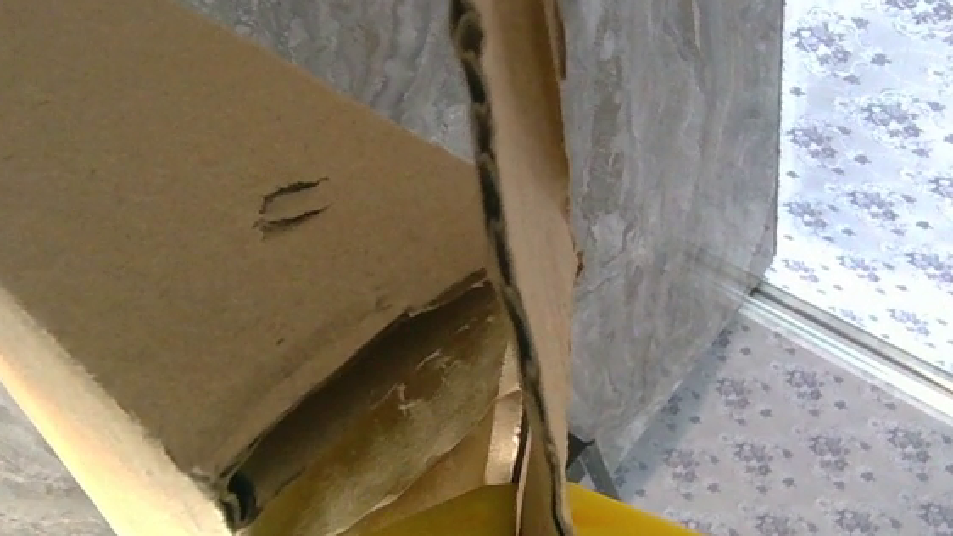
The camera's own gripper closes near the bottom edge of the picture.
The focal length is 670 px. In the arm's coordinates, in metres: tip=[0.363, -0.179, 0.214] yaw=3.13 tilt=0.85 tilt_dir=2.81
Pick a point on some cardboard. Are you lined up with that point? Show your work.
Cardboard: pixel (212, 251)
Where the gripper would land, going straight down: (40, 104)
Offset right in the picture ≈ -0.011 m (measured parallel to the ground, though from here the point appears right of the landing spot)
Offset up in the picture ≈ 0.028 m (measured parallel to the ground, though from here the point appears below the landing spot)
Picture right, in the arm's axes = (cos(yaw), sin(yaw)) = (cos(3.13), sin(3.13)) = (-1.000, 0.012)
Picture up, in the arm's axes = (-sin(yaw), cos(yaw)) = (-0.012, -1.000)
Move = offset right × picture right + offset up × picture up = -0.011 × (-1.000, 0.012) + 0.028 × (-0.012, -1.000) = (0.011, -0.028) m
Target = tip + move = (0.363, -0.179) + (0.011, -0.028) = (0.374, -0.207) m
Length of the move = √(0.011² + (-0.028)²) = 0.030 m
Lined up (within 0.02 m)? 0.030 ≥ 0.02, so no
